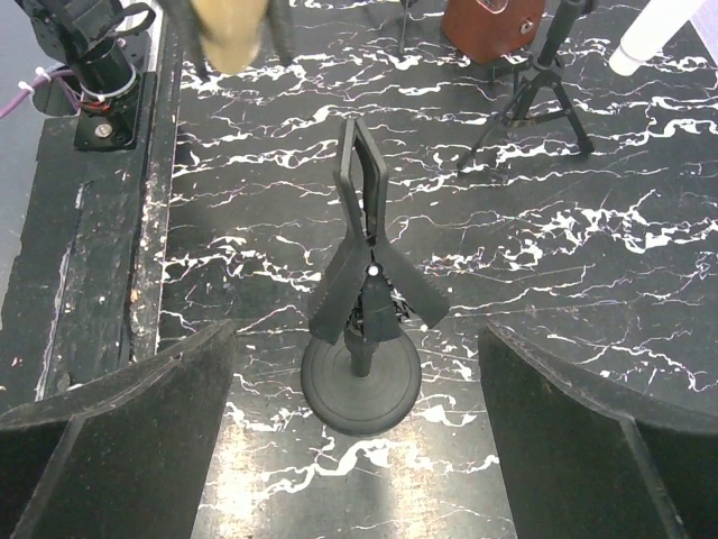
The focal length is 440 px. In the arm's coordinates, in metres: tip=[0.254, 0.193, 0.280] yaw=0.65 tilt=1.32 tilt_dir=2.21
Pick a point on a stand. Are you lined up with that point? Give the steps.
Stand: at (360, 381)
Spot straight below the gripper: (350, 429)
Error right in the picture ≈ 0.009 m
Error up in the picture ≈ 0.041 m
Picture right, in the arm's axes = (cos(yaw), sin(yaw)) = (cos(0.65), sin(0.65)) = (0.796, 0.605)
Picture up, in the arm's axes = (-sin(yaw), cos(yaw)) = (-0.605, 0.796)
Move = error right × picture right + error up × picture up = 0.009 × (0.796, 0.605) + 0.041 × (-0.605, 0.796) = (-0.018, 0.038) m
New position = tip + move = (0.254, 0.193) + (-0.018, 0.038) = (0.236, 0.231) m
Distance to move = √((-0.018)² + 0.038²) = 0.042 m
Lined up (within 0.02 m)? 0.042 ≥ 0.02, so no
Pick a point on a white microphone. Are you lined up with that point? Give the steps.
White microphone: at (636, 38)
Spot straight below the gripper: (350, 429)
Error right in the picture ≈ 0.233 m
Error up in the picture ≈ 0.287 m
Picture right, in the arm's axes = (cos(yaw), sin(yaw)) = (cos(0.65), sin(0.65)) = (0.796, 0.605)
Picture up, in the arm's axes = (-sin(yaw), cos(yaw)) = (-0.605, 0.796)
Move = error right × picture right + error up × picture up = 0.233 × (0.796, 0.605) + 0.287 × (-0.605, 0.796) = (0.012, 0.369) m
New position = tip + move = (0.254, 0.193) + (0.012, 0.369) = (0.266, 0.562) m
Distance to move = √(0.012² + 0.369²) = 0.369 m
Lined up (within 0.02 m)? 0.369 ≥ 0.02, so no
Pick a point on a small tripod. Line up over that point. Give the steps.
Small tripod: at (540, 72)
Spot straight below the gripper: (350, 429)
Error right in the picture ≈ 0.185 m
Error up in the picture ≈ 0.324 m
Picture right, in the arm's axes = (cos(yaw), sin(yaw)) = (cos(0.65), sin(0.65)) = (0.796, 0.605)
Picture up, in the arm's axes = (-sin(yaw), cos(yaw)) = (-0.605, 0.796)
Move = error right × picture right + error up × picture up = 0.185 × (0.796, 0.605) + 0.324 × (-0.605, 0.796) = (-0.049, 0.370) m
New position = tip + move = (0.254, 0.193) + (-0.049, 0.370) = (0.205, 0.563) m
Distance to move = √((-0.049)² + 0.370²) = 0.373 m
Lined up before moving (within 0.02 m)? 0.373 ≥ 0.02, so no
